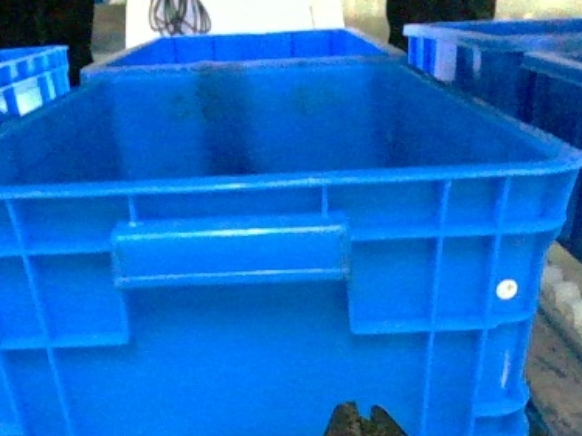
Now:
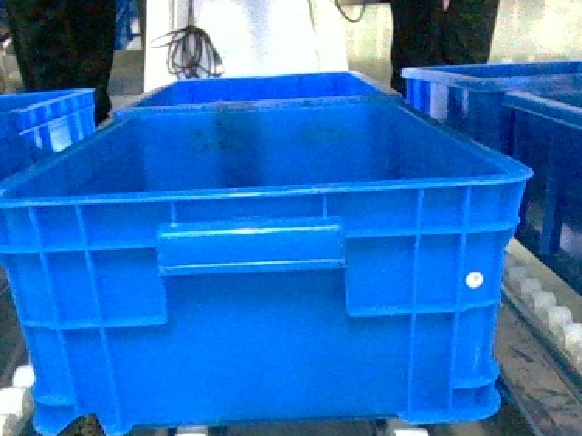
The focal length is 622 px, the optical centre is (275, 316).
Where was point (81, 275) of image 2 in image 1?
[21, 285]
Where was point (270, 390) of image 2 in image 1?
[257, 418]
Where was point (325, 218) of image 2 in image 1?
[324, 216]
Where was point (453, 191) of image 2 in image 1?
[486, 182]
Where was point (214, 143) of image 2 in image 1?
[196, 110]
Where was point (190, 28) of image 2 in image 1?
out of view
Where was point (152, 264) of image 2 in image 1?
[109, 272]
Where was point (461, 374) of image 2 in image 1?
[486, 400]
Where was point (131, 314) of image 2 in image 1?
[84, 331]
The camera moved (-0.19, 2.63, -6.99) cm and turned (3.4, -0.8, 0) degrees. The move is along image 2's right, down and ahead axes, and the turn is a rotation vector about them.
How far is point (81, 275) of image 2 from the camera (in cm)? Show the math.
In image 1: (21, 285)
Lens distortion: small
Without the rotation = (21, 285) rotated by (-3.4, 0.8, 0) degrees = (31, 322)
Parallax in x = 31 − 81 = -50 px
Pixels from centre = 31 − 275 = -244 px
Depth = (focal length × move right − pixels from centre × move ahead) ÷ parallax = (622 × (-0.19) − (-244) × (-6.99)) ÷ (-50) = (-118.18 − 1705.56) ÷ (-50) = -1823.74 ÷ (-50) = 36.5 cm
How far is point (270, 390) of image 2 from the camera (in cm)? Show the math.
In image 1: (257, 418)
Lens distortion: small
Without the rotation = (257, 418) rotated by (-3.4, 0.8, 0) degrees = (266, 456)
Parallax in y = 456 − 390 = 66 px
Pixels from centre = 456 − 316 = 140 px
Depth = (focal length × move down − pixels from centre × move ahead) ÷ parallax = (622 × 2.63 − 140 × (-6.99)) ÷ 66 = (1635.86 − (-978.6)) ÷ 66 = 2614.46 ÷ 66 = 39.6 cm
